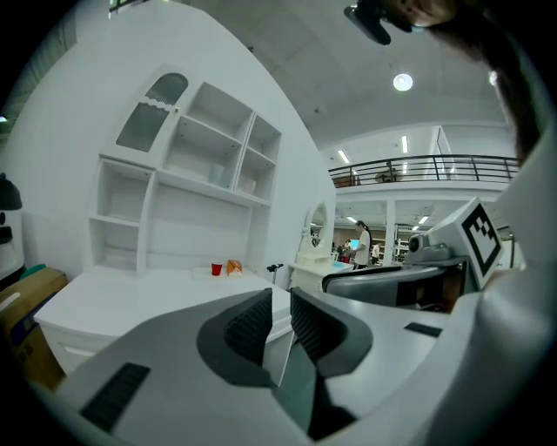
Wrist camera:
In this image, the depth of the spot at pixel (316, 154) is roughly 6.0 ft.
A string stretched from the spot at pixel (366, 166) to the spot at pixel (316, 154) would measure 11.2 ft.
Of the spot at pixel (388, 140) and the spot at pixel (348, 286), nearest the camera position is the spot at pixel (348, 286).
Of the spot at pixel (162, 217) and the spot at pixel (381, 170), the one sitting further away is the spot at pixel (381, 170).
